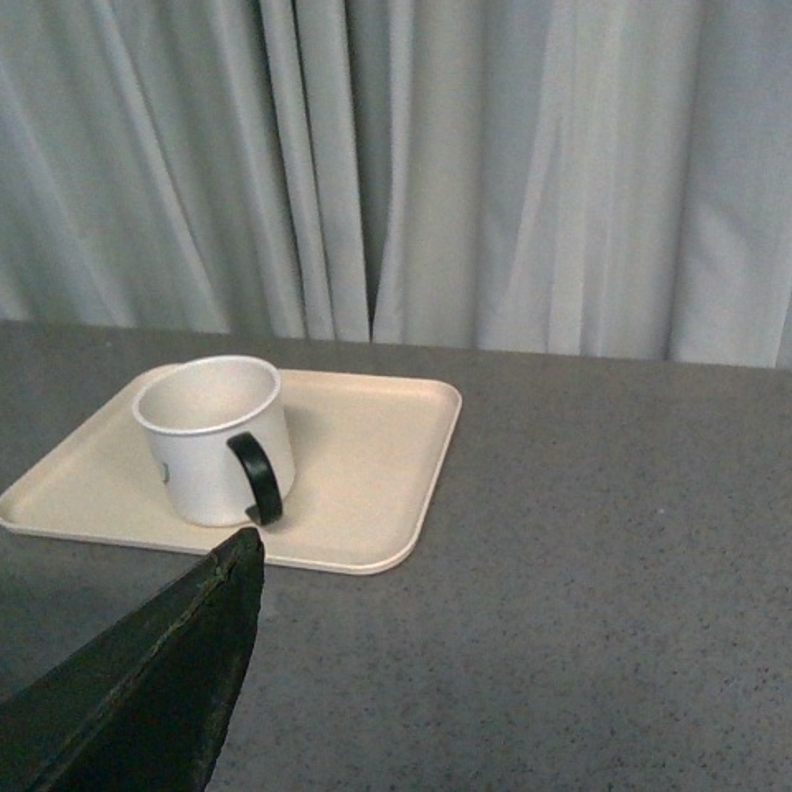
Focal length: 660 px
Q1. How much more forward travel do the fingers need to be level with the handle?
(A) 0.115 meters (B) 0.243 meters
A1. B

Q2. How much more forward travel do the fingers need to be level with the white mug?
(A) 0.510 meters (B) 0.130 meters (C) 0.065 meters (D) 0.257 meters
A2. D

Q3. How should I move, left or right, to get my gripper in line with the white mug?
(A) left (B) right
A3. A

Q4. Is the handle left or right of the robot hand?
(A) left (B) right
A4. A

